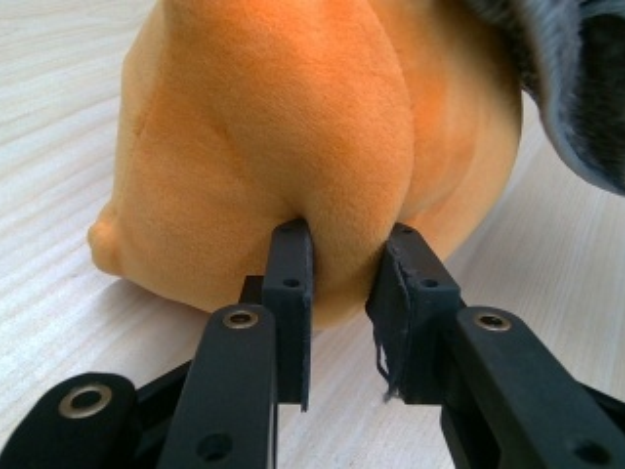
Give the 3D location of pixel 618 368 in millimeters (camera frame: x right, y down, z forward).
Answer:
(145, 63, 201)

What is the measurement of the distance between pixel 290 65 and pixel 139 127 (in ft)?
0.124

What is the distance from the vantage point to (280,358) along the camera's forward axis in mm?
77

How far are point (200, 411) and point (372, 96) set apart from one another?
0.222ft

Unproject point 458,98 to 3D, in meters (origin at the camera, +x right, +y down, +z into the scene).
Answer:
(0.040, -0.038, 0.118)

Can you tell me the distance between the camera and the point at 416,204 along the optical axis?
0.381 ft

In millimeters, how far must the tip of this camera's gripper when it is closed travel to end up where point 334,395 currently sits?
62

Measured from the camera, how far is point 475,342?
0.065 metres

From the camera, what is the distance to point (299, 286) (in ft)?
0.249

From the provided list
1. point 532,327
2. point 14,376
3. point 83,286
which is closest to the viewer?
point 14,376

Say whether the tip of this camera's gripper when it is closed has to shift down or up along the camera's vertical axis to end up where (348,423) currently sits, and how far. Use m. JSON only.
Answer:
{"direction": "down", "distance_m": 0.058}

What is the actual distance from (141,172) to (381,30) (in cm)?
6.0

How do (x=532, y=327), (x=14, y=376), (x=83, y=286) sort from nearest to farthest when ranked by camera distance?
(x=14, y=376)
(x=83, y=286)
(x=532, y=327)

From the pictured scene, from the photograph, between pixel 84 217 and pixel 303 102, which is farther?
pixel 84 217

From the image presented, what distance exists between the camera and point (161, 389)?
0.066 metres

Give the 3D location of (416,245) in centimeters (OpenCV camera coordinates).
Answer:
(2.2, 0.2, 9.2)

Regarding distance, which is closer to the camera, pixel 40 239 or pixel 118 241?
pixel 118 241

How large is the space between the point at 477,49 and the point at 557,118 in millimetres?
37

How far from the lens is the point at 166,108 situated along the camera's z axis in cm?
8.9

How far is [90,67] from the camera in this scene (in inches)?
8.27

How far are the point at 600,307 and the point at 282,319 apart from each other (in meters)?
0.215

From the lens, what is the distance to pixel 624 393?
0.193 metres

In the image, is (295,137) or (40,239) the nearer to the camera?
(295,137)

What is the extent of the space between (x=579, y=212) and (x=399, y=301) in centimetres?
24.4

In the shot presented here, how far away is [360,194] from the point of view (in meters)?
0.087

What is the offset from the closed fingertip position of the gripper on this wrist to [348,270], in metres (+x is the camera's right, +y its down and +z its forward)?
(0.000, 0.001, -0.018)

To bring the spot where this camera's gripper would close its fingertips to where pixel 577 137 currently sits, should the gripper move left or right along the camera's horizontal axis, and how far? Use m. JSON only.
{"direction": "right", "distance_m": 0.080}
